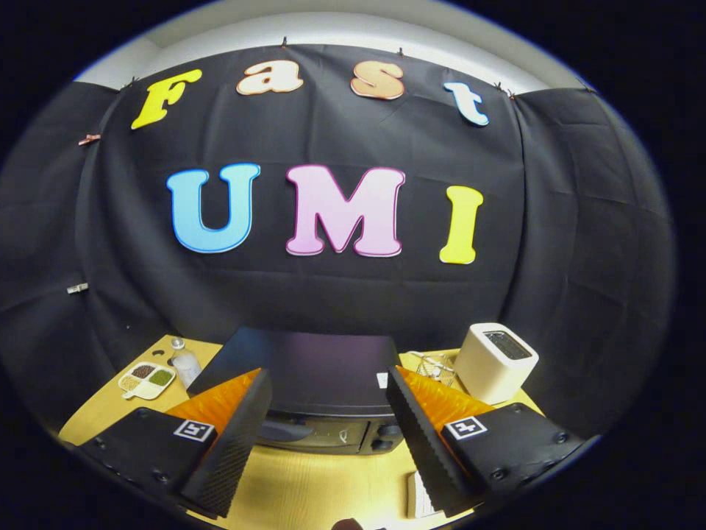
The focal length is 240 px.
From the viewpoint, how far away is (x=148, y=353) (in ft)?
1.650

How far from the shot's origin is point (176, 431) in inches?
1.85

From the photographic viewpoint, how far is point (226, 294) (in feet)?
2.268

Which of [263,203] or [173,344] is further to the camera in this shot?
[263,203]

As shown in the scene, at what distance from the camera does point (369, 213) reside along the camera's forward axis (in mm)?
708

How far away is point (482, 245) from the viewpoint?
0.798m

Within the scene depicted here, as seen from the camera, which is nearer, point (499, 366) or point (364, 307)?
point (499, 366)

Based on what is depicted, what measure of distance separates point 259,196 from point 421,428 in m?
0.718

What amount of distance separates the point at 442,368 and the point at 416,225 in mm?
498

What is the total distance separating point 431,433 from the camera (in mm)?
69

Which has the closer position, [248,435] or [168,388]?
[248,435]

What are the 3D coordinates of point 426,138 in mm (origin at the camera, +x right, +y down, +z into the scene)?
(260, -488, 677)

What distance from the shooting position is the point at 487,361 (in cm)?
43.4

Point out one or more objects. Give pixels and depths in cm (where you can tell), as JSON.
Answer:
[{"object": "yellow wooden table", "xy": [306, 486]}, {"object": "toaster oven", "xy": [321, 400], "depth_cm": 26.3}, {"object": "whitish bottle", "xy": [187, 366], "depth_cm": 35.8}, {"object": "creamy white toaster", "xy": [493, 364], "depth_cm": 40.8}, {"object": "white divided dish", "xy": [146, 380], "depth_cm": 37.0}]

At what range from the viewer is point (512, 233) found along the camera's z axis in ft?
2.668

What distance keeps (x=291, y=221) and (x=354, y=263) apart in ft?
0.781

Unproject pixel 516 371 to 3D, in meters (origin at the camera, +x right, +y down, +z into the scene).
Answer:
(0.344, 0.238, 0.358)

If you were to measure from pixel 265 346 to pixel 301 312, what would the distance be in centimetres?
36.6
